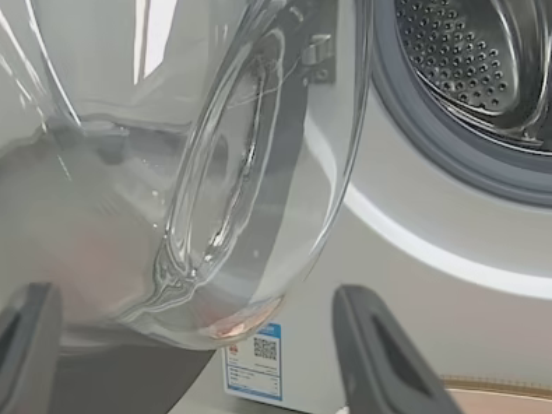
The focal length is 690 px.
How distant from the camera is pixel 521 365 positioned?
55.4 cm

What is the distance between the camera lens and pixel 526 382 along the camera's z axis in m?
0.561

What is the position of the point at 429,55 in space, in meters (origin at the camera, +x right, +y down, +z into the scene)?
(0.111, -0.110, 0.513)

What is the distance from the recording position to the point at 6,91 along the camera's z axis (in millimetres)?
190

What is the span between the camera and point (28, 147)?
197mm

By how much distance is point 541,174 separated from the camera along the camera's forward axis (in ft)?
1.671

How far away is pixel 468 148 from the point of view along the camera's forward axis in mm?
516

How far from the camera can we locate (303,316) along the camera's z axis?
608 mm

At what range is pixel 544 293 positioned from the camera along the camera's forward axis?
1.726 ft

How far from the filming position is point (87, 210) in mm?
214

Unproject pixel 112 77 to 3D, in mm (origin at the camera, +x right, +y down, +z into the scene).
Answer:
(-52, -42, 218)
